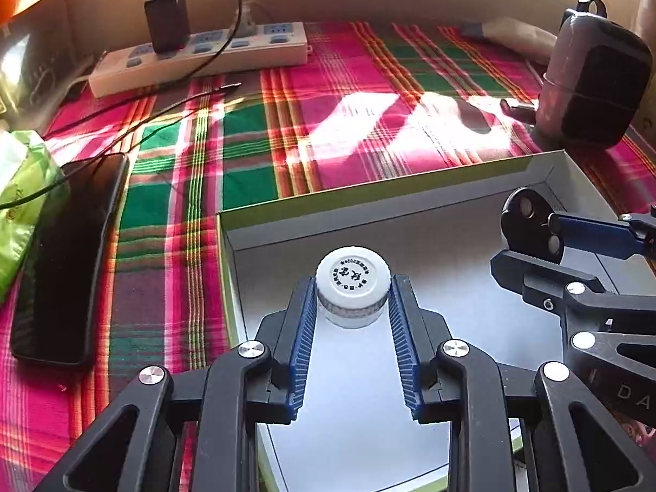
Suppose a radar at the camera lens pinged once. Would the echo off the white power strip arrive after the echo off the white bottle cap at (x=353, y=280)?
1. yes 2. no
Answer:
1. yes
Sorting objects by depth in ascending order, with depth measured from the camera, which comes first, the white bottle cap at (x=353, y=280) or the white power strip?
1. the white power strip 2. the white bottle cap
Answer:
2. the white bottle cap
